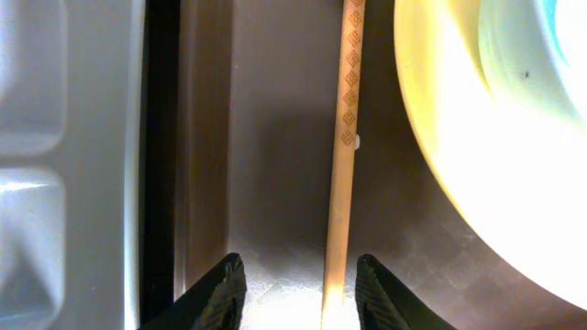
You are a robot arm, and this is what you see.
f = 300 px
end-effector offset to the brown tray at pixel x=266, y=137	Left: 1.0 centimetres, up: 3.2 centimetres, forward: 3.5 centimetres.
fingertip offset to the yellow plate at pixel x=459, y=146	Right: 5.5 centimetres, up: 3.5 centimetres, forward: 2.0 centimetres.
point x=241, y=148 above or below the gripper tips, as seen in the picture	Above.
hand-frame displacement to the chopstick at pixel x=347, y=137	Right: 1.9 centimetres, up: 3.4 centimetres, forward: 3.0 centimetres.
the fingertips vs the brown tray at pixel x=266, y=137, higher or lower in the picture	Lower.
